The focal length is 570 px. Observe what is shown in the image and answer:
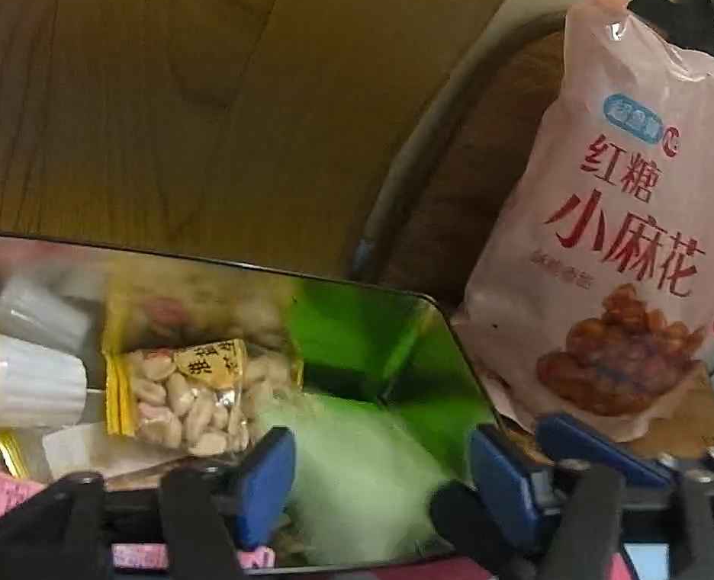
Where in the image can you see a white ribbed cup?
(38, 382)

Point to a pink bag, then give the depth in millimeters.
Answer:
(644, 241), 271 millimeters

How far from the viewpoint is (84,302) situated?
0.675 ft

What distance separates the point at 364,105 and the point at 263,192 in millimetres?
71

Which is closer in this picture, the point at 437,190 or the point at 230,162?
the point at 230,162

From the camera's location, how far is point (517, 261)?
0.288 m

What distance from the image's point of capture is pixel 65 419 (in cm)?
19.8

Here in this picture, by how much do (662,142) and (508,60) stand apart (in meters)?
0.093

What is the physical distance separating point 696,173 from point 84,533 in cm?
30.7

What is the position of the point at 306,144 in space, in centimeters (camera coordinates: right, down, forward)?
(-2.6, -7.5, 28.4)

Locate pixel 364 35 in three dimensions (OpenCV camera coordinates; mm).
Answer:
(2, -117, 242)

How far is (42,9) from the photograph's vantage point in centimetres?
19.5

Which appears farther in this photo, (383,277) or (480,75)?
(383,277)

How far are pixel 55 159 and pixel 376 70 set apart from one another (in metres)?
0.164

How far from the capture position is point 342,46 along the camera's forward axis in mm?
244

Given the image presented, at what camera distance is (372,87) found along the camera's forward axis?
0.265m

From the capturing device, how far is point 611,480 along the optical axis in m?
0.089

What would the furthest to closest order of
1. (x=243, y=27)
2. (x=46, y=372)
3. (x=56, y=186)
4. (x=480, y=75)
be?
(x=480, y=75)
(x=56, y=186)
(x=243, y=27)
(x=46, y=372)

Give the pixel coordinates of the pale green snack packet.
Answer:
[354, 469]

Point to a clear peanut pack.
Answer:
(190, 393)

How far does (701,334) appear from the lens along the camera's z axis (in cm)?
30.2
